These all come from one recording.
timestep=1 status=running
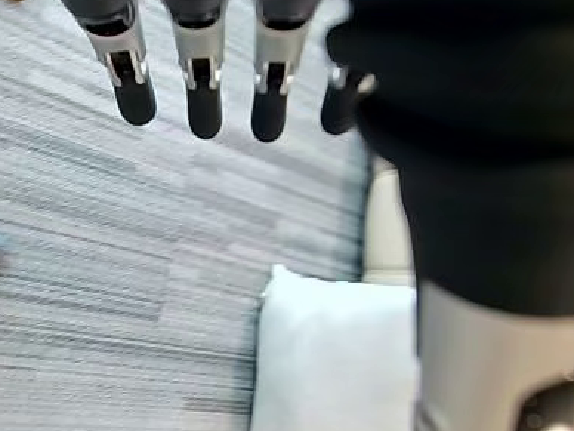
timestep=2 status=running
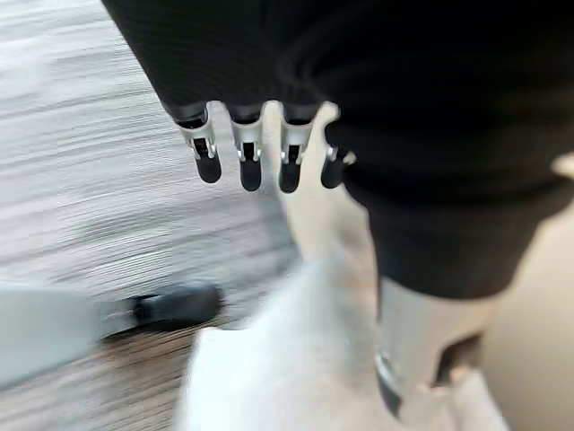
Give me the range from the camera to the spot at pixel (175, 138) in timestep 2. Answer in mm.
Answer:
about 553 mm
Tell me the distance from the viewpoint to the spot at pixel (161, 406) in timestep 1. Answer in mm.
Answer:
about 675 mm
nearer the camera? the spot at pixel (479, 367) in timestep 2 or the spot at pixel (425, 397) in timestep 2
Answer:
the spot at pixel (425, 397) in timestep 2
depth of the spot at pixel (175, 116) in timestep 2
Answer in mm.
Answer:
about 118 mm
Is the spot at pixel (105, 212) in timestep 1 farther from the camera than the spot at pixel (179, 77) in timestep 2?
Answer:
yes
